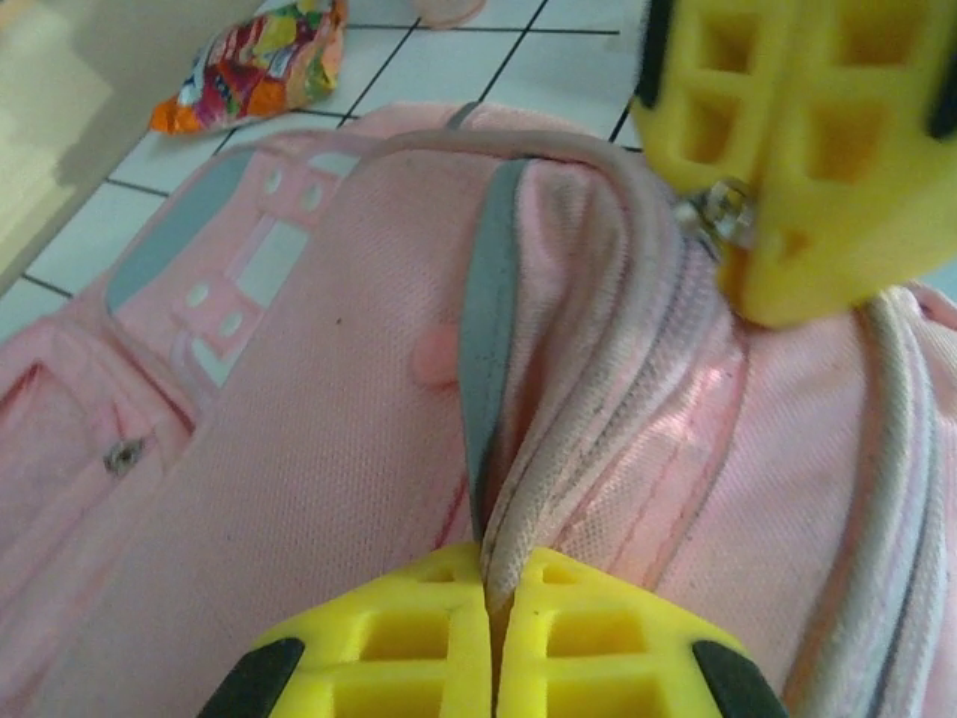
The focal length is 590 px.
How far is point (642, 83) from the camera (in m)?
0.100
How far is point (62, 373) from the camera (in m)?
0.255
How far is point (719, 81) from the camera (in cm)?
8.8
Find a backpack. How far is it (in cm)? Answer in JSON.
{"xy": [331, 374], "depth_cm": 15.5}
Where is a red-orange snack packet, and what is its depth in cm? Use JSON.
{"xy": [254, 68], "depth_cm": 43.2}
